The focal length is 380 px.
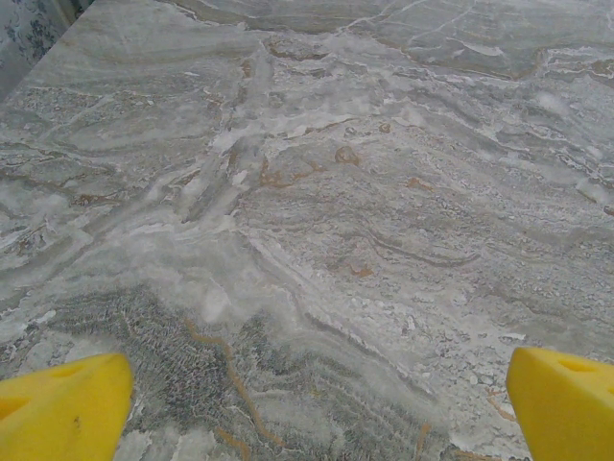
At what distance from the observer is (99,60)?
0.286m

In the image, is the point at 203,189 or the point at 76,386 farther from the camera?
the point at 203,189

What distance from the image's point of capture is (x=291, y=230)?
0.186 m

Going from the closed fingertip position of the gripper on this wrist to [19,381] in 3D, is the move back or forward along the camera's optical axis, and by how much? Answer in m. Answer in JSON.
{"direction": "back", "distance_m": 0.017}

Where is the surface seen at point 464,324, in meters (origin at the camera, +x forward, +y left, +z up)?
(0.155, -0.063, -0.039)

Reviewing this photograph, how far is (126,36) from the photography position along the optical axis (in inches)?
12.11

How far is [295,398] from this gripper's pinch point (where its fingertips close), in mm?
55

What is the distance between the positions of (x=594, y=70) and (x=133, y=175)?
31.2cm

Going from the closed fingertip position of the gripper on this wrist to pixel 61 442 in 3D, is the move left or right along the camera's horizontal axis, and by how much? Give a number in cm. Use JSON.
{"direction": "left", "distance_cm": 4.8}

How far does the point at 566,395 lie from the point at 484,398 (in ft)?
0.242

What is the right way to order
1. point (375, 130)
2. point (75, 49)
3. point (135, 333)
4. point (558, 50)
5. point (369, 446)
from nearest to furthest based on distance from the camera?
point (369, 446), point (135, 333), point (375, 130), point (558, 50), point (75, 49)

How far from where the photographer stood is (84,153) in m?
0.224

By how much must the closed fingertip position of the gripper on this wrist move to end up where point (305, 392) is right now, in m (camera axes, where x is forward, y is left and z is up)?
(0.048, 0.004, -0.026)

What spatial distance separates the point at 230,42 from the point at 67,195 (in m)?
0.173

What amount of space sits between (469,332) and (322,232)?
7.8cm

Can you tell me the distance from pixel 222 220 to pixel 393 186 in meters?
0.091

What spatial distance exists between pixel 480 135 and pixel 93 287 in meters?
0.222

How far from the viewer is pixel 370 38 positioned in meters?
0.292

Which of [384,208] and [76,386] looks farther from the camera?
[384,208]

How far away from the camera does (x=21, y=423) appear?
0.202 feet

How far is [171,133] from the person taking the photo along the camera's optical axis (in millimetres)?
232

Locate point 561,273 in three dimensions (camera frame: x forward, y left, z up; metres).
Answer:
(0.168, -0.113, -0.019)

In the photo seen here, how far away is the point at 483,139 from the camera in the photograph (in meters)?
0.221

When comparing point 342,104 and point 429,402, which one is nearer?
point 429,402

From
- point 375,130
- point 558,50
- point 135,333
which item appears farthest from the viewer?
point 558,50

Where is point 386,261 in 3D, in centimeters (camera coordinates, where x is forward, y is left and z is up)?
(17.4, -3.4, -1.4)

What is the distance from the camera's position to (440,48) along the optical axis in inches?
11.08
